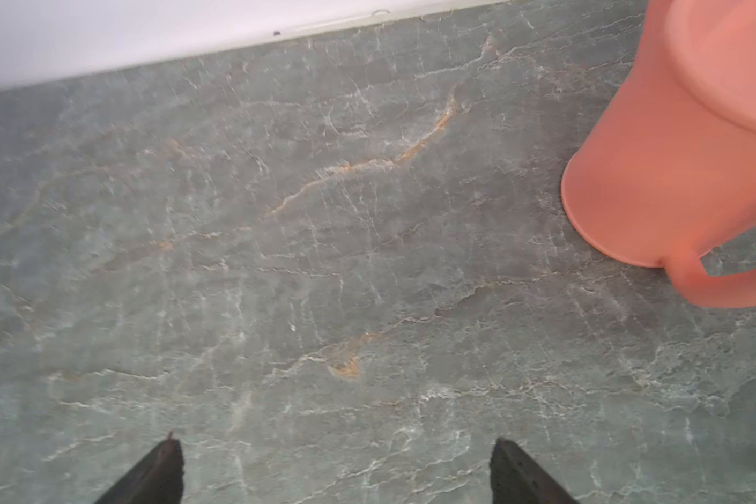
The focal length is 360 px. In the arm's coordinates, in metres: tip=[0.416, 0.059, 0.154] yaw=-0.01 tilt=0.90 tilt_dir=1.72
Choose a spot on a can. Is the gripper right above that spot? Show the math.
Can: pixel (684, 142)
Spot straight below the gripper: (376, 449)
Offset right in the picture ≈ 0.150 m
Offset up in the picture ≈ 0.121 m
Picture right, in the arm's axes = (cos(yaw), sin(yaw)) = (cos(-0.01), sin(-0.01)) = (1.000, -0.010)
Picture up, in the arm's axes = (-sin(yaw), cos(yaw)) = (0.010, 1.000)
Move = offset right · picture right + offset up · picture up = 0.150 · (1.000, -0.010) + 0.121 · (0.010, 1.000) = (0.151, 0.119) m
New position = tip + move = (0.416, 0.059) + (0.151, 0.119) = (0.567, 0.178) m
Distance to move = √(0.151² + 0.119²) = 0.192 m
Lined up (within 0.02 m)? 0.192 ≥ 0.02, so no
